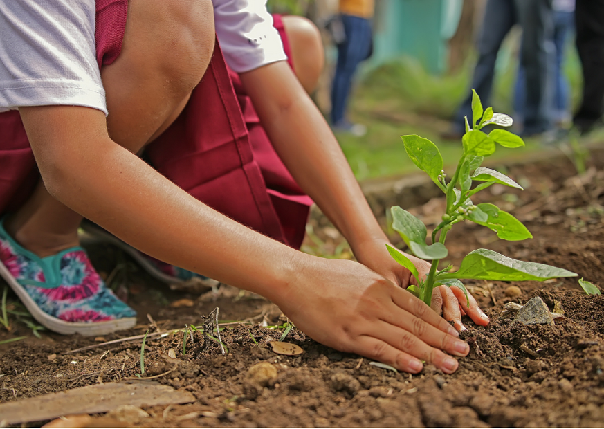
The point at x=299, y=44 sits 42.1 inches from the camera.
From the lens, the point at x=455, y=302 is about 29.6 inches away.
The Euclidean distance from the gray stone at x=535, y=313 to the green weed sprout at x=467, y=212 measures 5.7 inches.
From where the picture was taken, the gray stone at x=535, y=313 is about 29.3 inches away.
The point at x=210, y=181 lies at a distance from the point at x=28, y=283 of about 9.9 inches.
